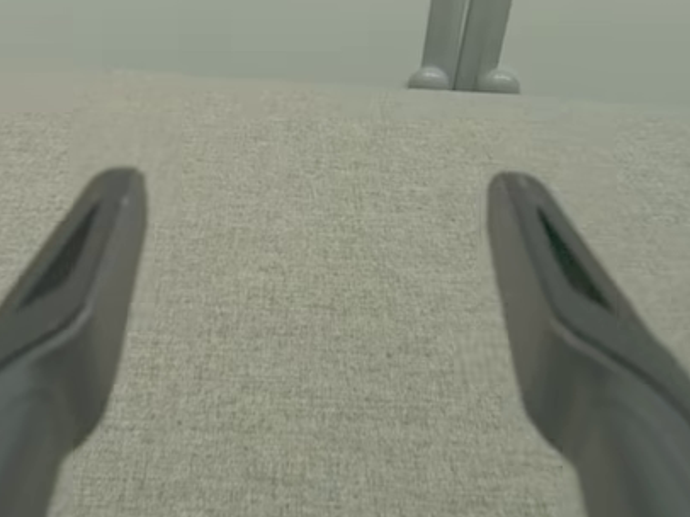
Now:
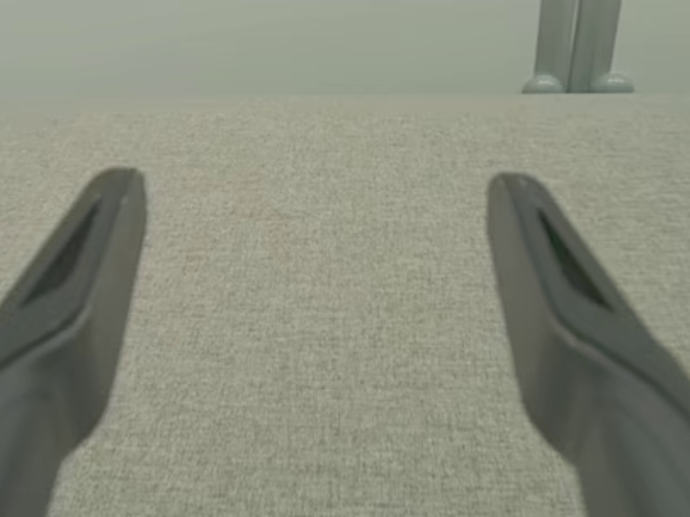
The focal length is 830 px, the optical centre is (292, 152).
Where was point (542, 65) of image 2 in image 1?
[430, 57]
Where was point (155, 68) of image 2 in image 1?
[20, 34]
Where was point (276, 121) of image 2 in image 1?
[130, 103]
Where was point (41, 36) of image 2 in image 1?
out of view
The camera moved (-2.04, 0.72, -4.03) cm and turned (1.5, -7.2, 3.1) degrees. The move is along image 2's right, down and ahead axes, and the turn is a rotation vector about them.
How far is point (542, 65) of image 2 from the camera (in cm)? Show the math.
Match in image 1: (430, 57)
Lens distortion: small
With the camera's turn undone = (430, 57) rotated by (-1.5, 7.2, -3.1) degrees = (534, 66)
Disparity in x = 534 − 542 = -8 px, too small to triangulate
Depth by eye ≈ 79.7 cm
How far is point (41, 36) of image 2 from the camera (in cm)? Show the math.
Match in image 1: out of view, so can't triangulate
Depth by eye ≈ 79.9 cm
